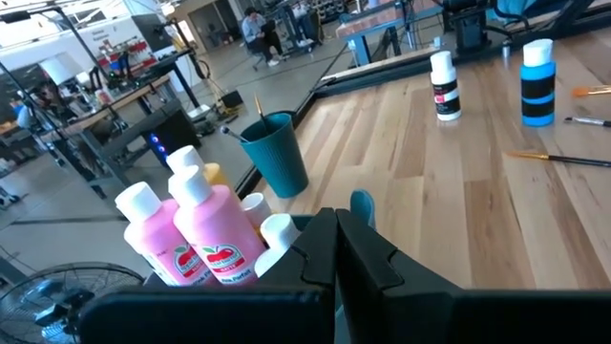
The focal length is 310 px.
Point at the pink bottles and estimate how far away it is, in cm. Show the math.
Pixel: (215, 234)
Endpoints: (191, 244), (241, 206)
Size in pixels = √((241 - 191)² + (244 - 206)²) = 63 px
Actual size ≈ 4.7 cm
Distance from the camera = focal length × actual size / size in pixels = 310 × 4.7 / 63 = 23.1 cm
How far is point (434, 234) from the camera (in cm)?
31.0
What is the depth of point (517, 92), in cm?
47.0
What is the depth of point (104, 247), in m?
2.440
